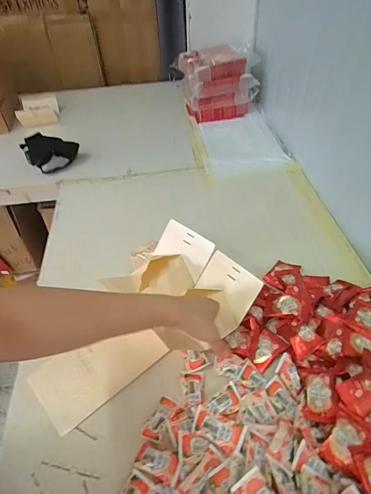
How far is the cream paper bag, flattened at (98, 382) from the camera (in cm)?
56.7
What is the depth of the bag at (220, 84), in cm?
118.6
